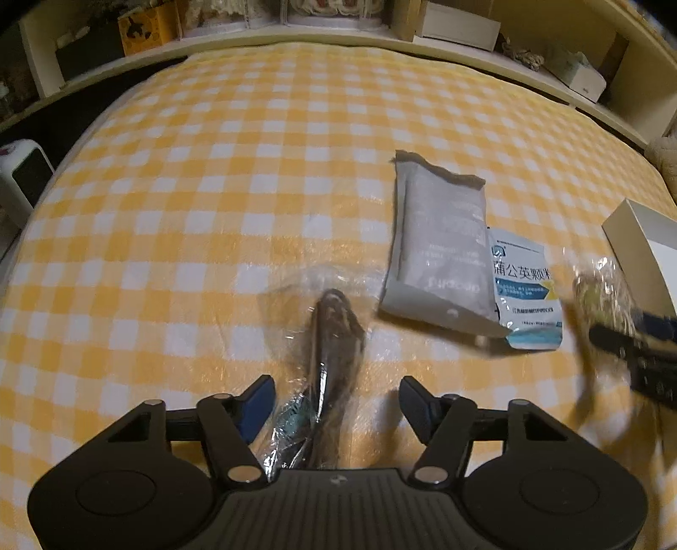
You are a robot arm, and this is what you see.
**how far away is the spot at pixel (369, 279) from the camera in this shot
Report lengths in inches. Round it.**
8 inches.

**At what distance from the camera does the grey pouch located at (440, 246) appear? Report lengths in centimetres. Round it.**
20 centimetres from the camera.

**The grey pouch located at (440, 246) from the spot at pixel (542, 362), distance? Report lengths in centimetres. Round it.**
Just about 12 centimetres.

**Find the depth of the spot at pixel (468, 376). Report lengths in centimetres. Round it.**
Close to 19 centimetres.

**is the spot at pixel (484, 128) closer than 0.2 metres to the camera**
no

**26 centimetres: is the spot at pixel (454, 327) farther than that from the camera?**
no

